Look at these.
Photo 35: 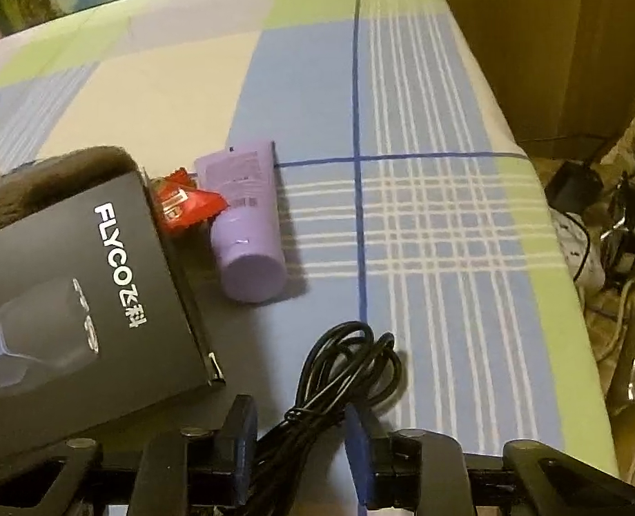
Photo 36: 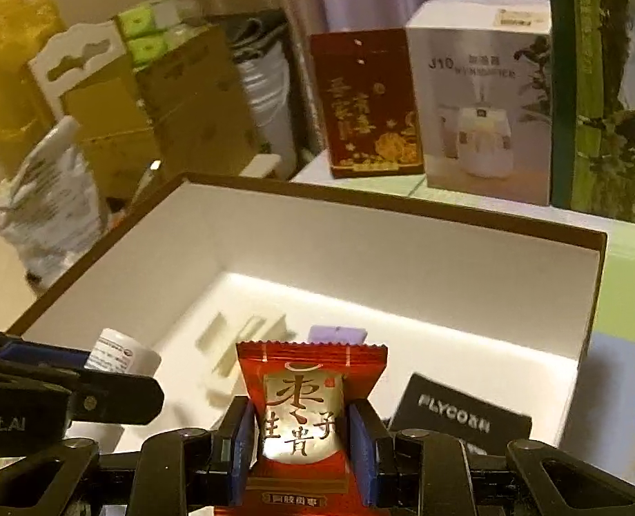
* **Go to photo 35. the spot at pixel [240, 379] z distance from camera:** 7.6 inches
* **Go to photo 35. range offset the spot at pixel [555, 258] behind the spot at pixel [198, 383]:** 2.4 inches
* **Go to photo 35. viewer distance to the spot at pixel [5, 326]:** 5.9 inches
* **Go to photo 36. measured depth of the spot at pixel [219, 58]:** 48.5 inches
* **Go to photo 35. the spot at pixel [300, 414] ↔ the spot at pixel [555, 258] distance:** 5.3 inches
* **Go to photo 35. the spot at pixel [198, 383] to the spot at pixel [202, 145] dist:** 7.0 inches
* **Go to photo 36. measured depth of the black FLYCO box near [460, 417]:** 10.4 inches
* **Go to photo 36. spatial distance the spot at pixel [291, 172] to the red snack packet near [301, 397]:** 63.5 inches
